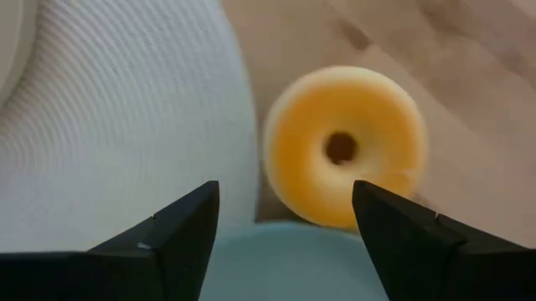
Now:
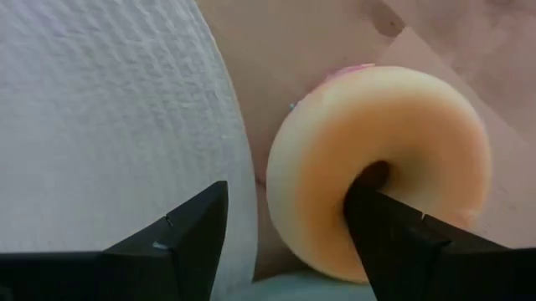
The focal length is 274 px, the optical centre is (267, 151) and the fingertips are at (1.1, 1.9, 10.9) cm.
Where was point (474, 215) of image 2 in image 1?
[410, 174]
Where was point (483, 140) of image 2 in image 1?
[419, 120]
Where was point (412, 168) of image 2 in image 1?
[363, 138]
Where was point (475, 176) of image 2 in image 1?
[410, 145]
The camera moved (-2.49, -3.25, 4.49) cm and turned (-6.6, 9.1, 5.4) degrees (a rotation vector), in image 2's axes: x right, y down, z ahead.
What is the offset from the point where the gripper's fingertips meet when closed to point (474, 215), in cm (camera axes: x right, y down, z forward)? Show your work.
Match in image 1: (410, 174)
Lens distortion: small
With the camera's turn undone = (410, 174) rotated by (6.6, -9.1, -5.4) degrees = (358, 131)
Parallax in x = 358 - 474 = -116 px
Pixels from centre = 358 - 267 = 91 px
Depth = (focal length * move right - pixels from centre * move ahead) / parallax = (274 * (-2.49) - 91 * 4.49) / (-116) = (-682.26 - 408.59) / (-116) = -1090.85 / (-116) = 9.4 cm
Right of the camera = (x - centre x) * depth / focal length = (474 - 267) * 9.4 / 274 = 7.1 cm
Down from the camera = (y - centre y) * depth / focal length = (215 - 151) * 9.4 / 274 = 2.2 cm
Offset = (right, down, depth) - fingertips = (7.1, 2.2, 9.4) - (1.1, 1.9, 10.9) = (6.0, 0.3, -1.5) cm
Would closing now pinch that exact spot? no
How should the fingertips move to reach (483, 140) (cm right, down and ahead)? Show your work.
Match in image 1: (419, 120)
Lens distortion: small
With the camera's turn undone = (419, 120) rotated by (6.6, -9.1, -5.4) degrees = (364, 79)
Parallax in x = 364 - 483 = -119 px
Pixels from centre = 364 - 267 = 97 px
Depth = (focal length * move right - pixels from centre * move ahead) / parallax = (274 * (-2.49) - 97 * 4.49) / (-119) = (-682.26 - 435.53) / (-119) = -1117.79 / (-119) = 9.4 cm
Right of the camera = (x - centre x) * depth / focal length = (483 - 267) * 9.4 / 274 = 7.4 cm
Down from the camera = (y - centre y) * depth / focal length = (140 - 151) * 9.4 / 274 = -0.4 cm
Offset = (right, down, depth) - fingertips = (7.4, -0.4, 9.4) - (1.1, 1.9, 10.9) = (6.3, -2.3, -1.5) cm
Would closing now pinch that exact spot? no
